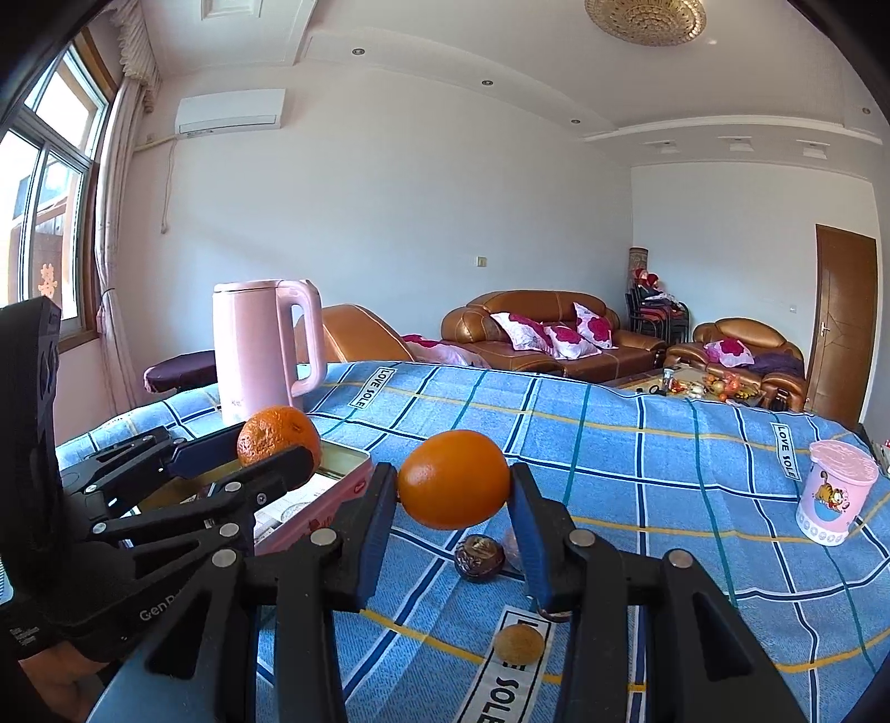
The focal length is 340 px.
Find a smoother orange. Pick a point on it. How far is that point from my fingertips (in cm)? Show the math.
Where the fingertips would meet: pixel (452, 477), depth ≈ 12.9 cm
Smoother orange: pixel (455, 478), depth ≈ 10.5 cm
Forward = object depth - fingertip depth = 10.5 - 12.9 = -2.4 cm
Right of the fingertips ≈ 0.1 cm
Down from the fingertips ≈ -0.7 cm
Total distance = √(forward² + right² + down²) = √((-2.4)² + 0.1² + (-0.7)²) = 2.5 cm
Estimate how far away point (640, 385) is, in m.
1.738
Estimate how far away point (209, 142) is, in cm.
146.1
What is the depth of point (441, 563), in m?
0.233
